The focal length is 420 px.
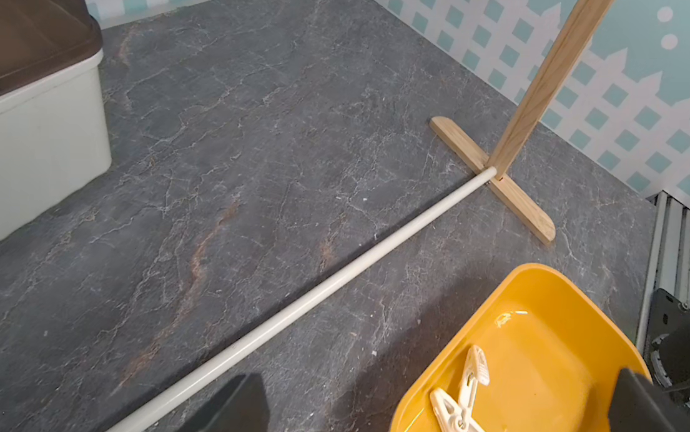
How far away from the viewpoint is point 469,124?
23.60 inches

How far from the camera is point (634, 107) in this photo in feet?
1.871

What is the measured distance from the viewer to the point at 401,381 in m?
0.380

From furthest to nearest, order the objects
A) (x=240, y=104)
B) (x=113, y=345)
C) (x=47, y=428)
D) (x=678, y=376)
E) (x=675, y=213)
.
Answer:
1. (x=675, y=213)
2. (x=240, y=104)
3. (x=678, y=376)
4. (x=113, y=345)
5. (x=47, y=428)

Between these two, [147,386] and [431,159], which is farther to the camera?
[431,159]

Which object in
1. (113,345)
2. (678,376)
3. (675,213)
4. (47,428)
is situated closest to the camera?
(47,428)

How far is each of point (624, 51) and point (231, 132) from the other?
55.8 centimetres

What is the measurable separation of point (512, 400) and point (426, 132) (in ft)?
1.075

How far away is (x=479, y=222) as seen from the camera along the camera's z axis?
1.626 feet

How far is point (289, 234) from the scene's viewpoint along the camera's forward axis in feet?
1.445

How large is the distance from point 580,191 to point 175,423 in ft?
1.768

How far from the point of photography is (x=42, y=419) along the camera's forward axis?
0.334m

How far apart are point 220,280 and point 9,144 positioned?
0.167 meters

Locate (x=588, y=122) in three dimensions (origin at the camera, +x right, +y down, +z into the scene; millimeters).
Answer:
(415, -147, 634)

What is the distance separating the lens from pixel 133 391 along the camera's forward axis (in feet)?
1.147

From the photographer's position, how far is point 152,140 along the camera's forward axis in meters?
0.469

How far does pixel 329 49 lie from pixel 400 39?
13.9 centimetres

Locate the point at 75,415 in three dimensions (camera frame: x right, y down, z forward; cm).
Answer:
(-17.0, 11.9, 33.7)

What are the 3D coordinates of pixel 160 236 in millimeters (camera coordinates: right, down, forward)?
(-154, 13, 416)

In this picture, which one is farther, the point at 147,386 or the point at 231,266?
the point at 231,266

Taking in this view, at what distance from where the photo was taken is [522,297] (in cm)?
41.9

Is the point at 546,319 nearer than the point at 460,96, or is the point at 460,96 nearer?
the point at 546,319

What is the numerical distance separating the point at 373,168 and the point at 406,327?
0.186 m
